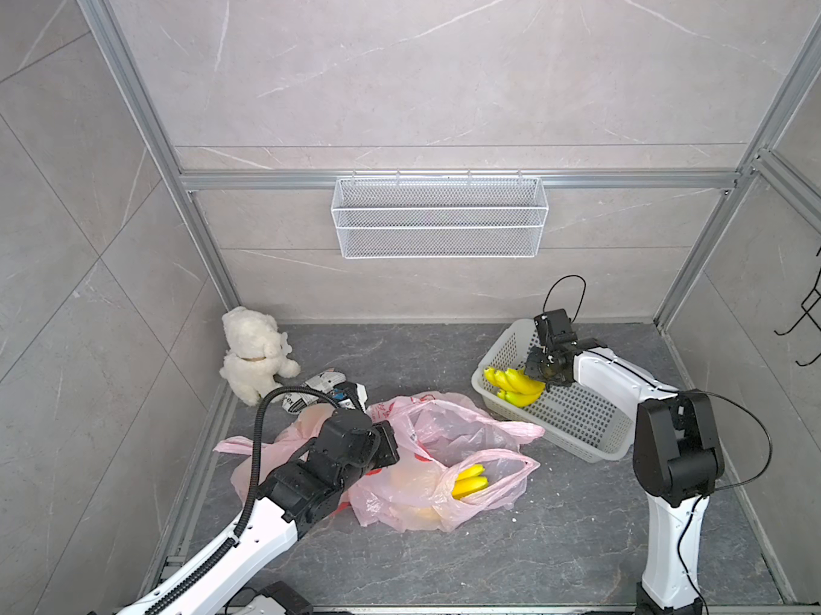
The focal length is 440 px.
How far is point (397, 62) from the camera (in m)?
0.78
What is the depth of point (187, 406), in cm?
101.6
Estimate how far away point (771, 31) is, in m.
0.76
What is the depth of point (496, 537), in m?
0.86
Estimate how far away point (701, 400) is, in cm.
56.9
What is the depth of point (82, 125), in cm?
70.3
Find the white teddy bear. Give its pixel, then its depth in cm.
(257, 362), 99.7 cm
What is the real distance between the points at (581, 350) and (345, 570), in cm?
58.9
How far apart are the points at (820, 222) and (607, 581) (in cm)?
72.4
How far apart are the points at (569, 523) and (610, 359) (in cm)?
37.0
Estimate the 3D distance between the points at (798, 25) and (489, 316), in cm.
81.6
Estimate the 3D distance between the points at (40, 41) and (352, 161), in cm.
49.3
